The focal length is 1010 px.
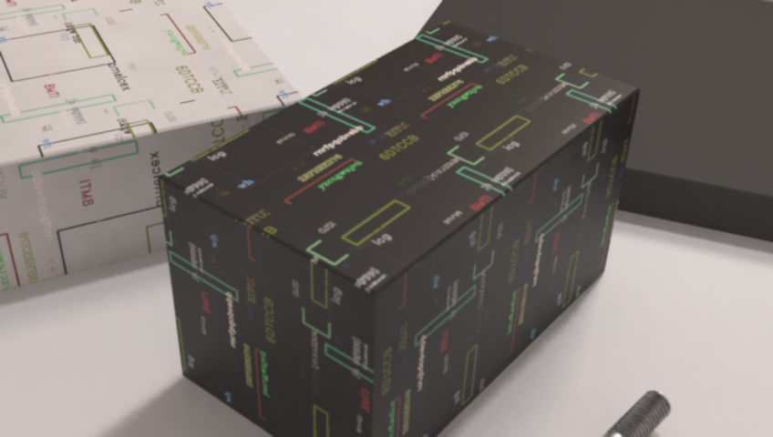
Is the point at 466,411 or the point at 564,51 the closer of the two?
the point at 466,411

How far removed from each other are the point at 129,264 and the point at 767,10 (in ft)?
1.196

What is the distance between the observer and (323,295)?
0.874 feet

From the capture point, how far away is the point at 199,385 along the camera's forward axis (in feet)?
1.097

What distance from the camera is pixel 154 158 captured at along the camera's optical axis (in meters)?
0.370

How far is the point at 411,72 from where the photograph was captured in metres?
0.347

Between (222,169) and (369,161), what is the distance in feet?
0.141

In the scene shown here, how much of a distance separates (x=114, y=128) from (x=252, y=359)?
11.2cm

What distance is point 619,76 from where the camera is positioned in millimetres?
477

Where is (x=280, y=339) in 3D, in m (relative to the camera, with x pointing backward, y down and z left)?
(-0.290, 0.035, 0.030)

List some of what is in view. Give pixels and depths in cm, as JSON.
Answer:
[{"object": "box", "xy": [395, 235], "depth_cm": 27.2}]

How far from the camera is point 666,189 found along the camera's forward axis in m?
0.412

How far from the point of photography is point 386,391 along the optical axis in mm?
278

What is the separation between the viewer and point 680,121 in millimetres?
445

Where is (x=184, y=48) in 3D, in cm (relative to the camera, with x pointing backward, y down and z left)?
(-41.8, -7.0, 8.3)

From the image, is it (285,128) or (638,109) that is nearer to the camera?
(285,128)

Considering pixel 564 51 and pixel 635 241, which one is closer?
pixel 635 241

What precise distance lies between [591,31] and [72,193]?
0.279 metres
